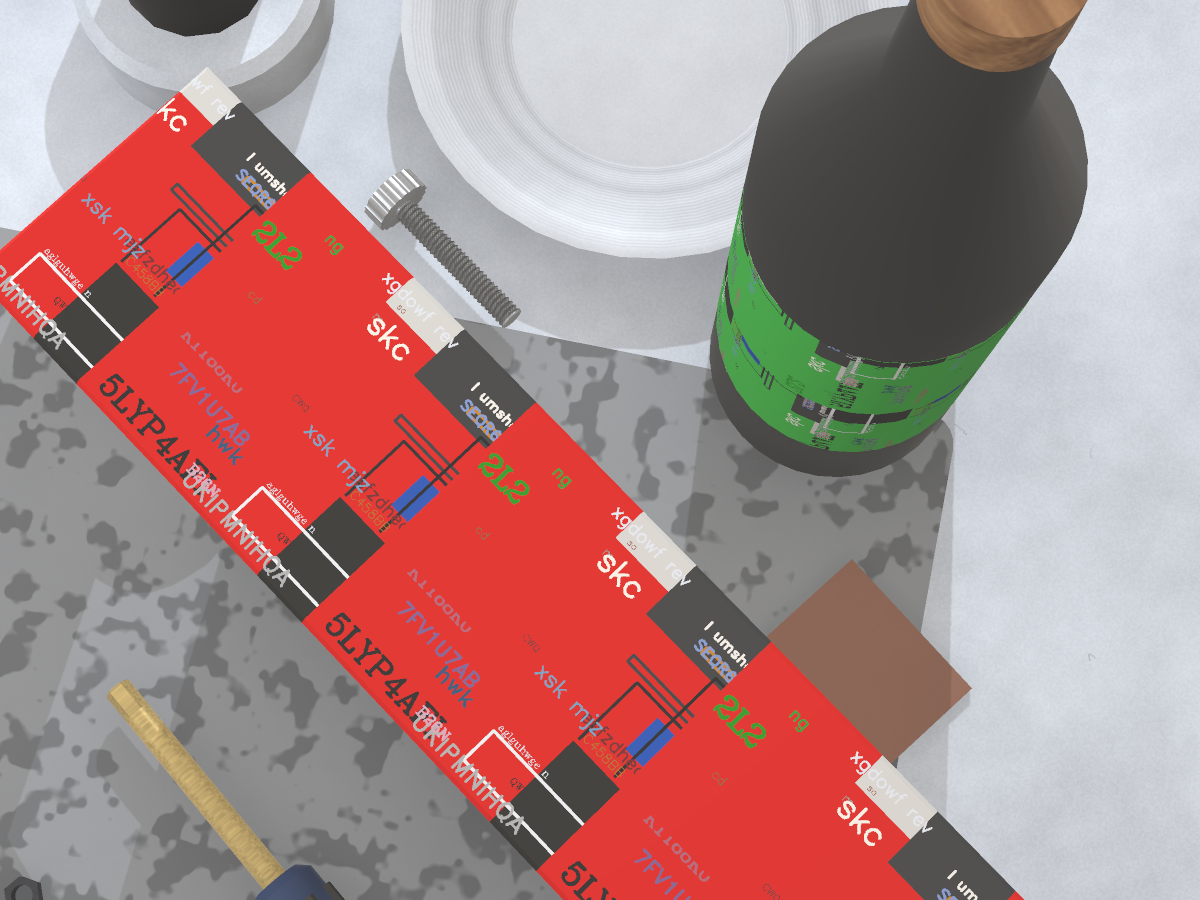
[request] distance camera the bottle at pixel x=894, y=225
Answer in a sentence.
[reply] The range from the camera to the bottle at pixel x=894, y=225 is 483 mm.
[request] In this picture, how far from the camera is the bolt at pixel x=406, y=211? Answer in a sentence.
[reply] From the look of it, the bolt at pixel x=406, y=211 is 693 mm from the camera.
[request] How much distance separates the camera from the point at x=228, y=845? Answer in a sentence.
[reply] The camera depth at the point at x=228, y=845 is 655 mm.
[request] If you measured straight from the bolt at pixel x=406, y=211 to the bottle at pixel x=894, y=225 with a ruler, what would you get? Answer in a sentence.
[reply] Measured point to point, the bolt at pixel x=406, y=211 and the bottle at pixel x=894, y=225 are 245 mm apart.
